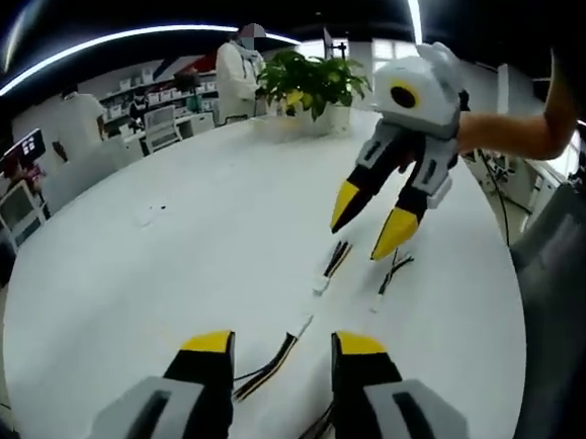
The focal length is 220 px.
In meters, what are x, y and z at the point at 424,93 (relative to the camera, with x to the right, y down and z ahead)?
(0.106, -0.104, 0.126)

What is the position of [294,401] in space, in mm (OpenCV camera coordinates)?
(2, 129, 111)

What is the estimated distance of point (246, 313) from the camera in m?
0.178

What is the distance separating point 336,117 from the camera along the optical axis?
659mm

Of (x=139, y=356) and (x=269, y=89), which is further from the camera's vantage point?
(x=269, y=89)

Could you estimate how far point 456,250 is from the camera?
22.9 cm

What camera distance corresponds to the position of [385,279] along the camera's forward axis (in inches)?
7.94

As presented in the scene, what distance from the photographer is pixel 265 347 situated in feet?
0.490

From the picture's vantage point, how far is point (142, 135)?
2.328 meters

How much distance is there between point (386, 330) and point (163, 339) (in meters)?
0.203

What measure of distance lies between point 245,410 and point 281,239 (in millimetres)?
196

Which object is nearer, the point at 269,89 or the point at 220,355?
the point at 220,355

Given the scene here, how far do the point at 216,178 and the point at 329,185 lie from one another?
241 millimetres

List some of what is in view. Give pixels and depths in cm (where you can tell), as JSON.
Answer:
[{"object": "white connector", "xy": [321, 282], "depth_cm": 20.0}, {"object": "thin dark-wired cable", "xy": [394, 271]}, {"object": "white round table", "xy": [147, 276], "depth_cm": 21.1}, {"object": "potted plant", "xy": [309, 84], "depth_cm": 57.3}]

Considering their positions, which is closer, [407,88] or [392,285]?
[407,88]

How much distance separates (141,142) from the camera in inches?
91.71

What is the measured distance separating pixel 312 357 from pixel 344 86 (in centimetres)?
72.4

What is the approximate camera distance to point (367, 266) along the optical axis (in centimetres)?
21.9
